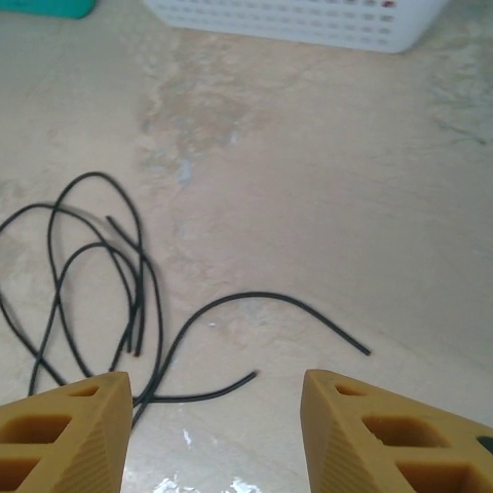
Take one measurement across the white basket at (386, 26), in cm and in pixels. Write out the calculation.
Real size ≈ 18.4 cm
Edge pixels: (174, 26), (428, 26)
Apparent size = 428 − 174 = 254 px
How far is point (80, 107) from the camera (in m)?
0.333
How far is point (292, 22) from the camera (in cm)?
26.4
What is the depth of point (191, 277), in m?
0.271
